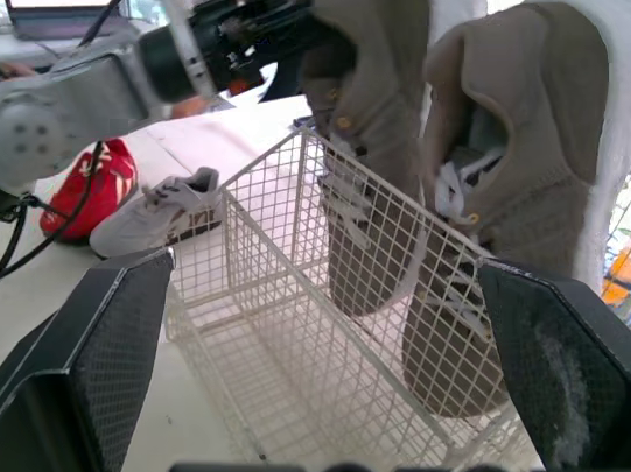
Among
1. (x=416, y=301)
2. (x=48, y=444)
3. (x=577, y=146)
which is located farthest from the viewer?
(x=416, y=301)

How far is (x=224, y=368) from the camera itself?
38.4cm

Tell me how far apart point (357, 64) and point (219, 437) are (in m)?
0.276

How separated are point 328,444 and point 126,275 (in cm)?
30.2

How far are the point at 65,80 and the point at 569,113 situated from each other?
0.845ft

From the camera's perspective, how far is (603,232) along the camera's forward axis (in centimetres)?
24.1

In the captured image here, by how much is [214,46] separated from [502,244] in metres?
0.195

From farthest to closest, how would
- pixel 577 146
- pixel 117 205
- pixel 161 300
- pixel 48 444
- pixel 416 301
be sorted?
pixel 117 205 → pixel 416 301 → pixel 577 146 → pixel 161 300 → pixel 48 444

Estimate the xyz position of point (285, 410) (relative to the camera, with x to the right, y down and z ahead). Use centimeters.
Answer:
(-2.4, 13.8, 35.7)

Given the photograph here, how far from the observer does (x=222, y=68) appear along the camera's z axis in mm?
273

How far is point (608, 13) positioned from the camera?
20.0 cm

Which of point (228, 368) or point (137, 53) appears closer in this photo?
point (137, 53)

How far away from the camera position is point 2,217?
27.9cm

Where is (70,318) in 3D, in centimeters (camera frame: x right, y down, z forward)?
(-3.6, 1.2, 6.4)

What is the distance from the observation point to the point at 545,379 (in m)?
0.076

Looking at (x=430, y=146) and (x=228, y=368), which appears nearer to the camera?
(x=430, y=146)

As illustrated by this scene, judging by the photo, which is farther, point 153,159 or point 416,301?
point 153,159

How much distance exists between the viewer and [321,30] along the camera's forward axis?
27.0 cm

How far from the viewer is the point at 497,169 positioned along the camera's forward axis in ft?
0.738

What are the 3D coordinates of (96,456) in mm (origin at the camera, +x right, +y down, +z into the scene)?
(-32, 32, 63)

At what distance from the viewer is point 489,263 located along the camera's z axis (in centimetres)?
9.6

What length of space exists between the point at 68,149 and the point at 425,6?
0.734 feet

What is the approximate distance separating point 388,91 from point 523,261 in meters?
0.123
